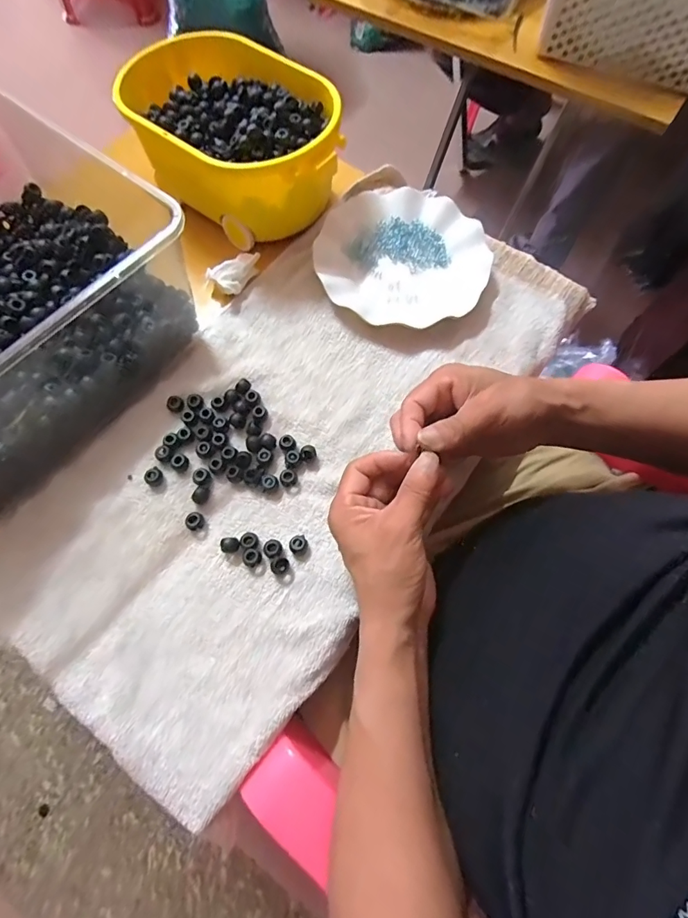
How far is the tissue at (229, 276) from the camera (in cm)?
46.7
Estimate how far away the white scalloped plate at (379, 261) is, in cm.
47.8
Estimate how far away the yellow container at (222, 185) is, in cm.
47.1
